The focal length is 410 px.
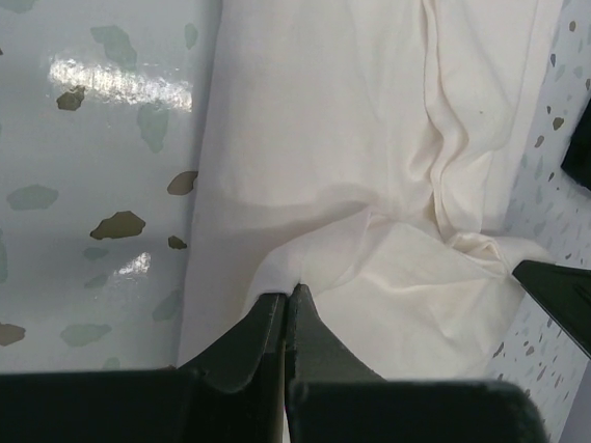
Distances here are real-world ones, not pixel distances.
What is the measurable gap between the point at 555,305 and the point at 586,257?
0.883 feet

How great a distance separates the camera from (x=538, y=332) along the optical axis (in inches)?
17.18

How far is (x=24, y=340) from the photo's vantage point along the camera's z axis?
148 millimetres

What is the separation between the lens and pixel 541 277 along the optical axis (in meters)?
0.26

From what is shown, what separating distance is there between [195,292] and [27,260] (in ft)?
0.21

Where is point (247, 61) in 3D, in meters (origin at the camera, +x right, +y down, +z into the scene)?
(-0.019, -0.064, 0.163)

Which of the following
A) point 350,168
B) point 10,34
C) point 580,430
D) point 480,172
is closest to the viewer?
point 10,34

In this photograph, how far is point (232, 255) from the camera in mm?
182

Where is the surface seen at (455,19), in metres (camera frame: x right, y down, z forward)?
(0.086, -0.109, 0.214)

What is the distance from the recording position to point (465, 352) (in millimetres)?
268

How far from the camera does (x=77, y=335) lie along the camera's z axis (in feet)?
0.52

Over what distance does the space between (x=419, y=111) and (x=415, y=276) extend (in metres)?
0.09

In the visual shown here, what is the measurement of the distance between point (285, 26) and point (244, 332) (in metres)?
0.13

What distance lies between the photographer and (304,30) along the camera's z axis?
0.562ft

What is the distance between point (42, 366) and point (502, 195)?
0.957ft

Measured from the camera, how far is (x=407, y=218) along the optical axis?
0.23 metres

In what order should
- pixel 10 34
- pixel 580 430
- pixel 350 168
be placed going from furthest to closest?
1. pixel 580 430
2. pixel 350 168
3. pixel 10 34

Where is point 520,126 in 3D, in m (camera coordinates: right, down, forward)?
(0.160, -0.068, 0.279)

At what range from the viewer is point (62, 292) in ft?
0.49

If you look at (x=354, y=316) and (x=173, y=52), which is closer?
(x=173, y=52)

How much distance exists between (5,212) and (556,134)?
0.38m

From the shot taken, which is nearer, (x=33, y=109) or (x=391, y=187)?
(x=33, y=109)

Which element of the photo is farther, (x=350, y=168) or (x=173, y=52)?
(x=350, y=168)
